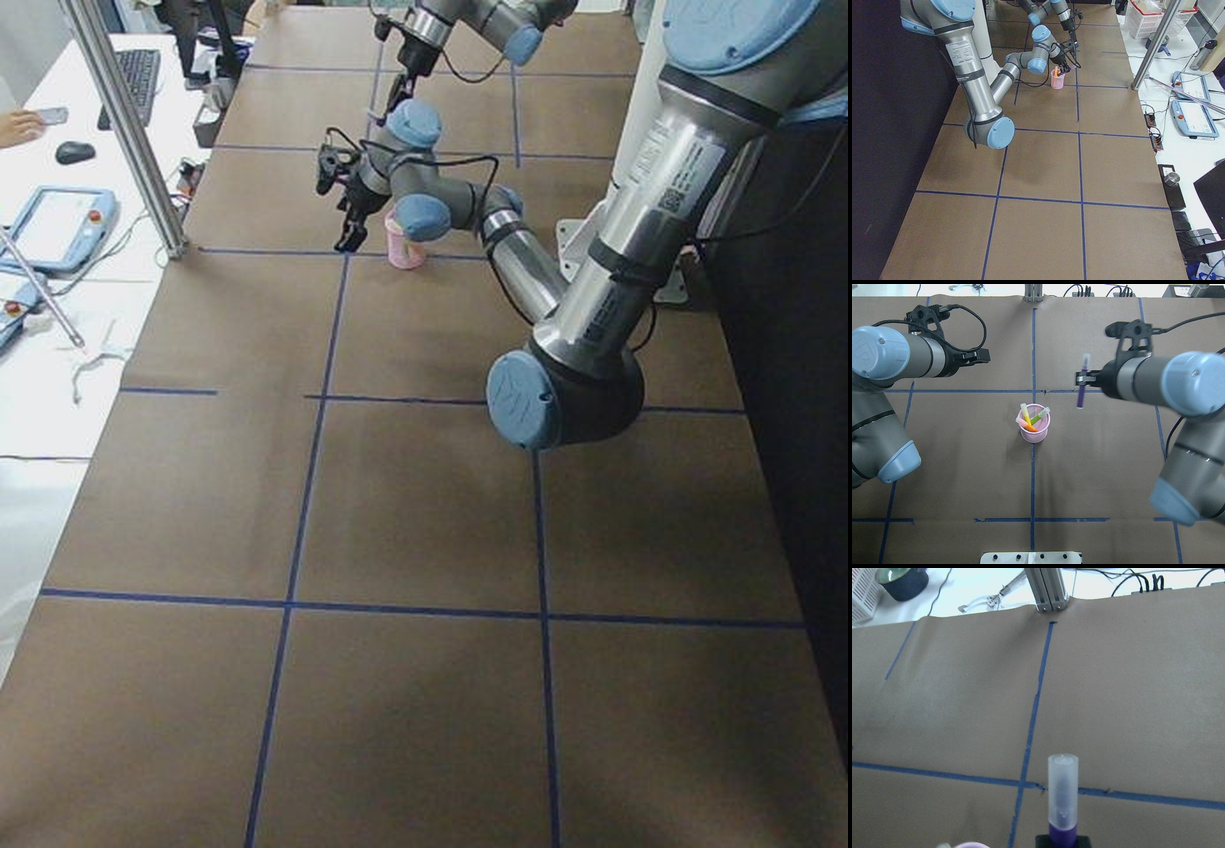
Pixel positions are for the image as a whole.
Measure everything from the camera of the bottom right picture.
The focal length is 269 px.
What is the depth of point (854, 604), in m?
0.939
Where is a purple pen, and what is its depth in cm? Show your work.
Location: (1063, 801)
Edges: (1048, 801), (1077, 801)
Size in the image = 1077 - 1048 = 29 px
True size: about 1.7 cm
Depth = focal length * true size / size in the image = 269 * 1.7 / 29 = 15.8 cm
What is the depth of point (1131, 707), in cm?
43.0
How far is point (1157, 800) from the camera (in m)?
0.354
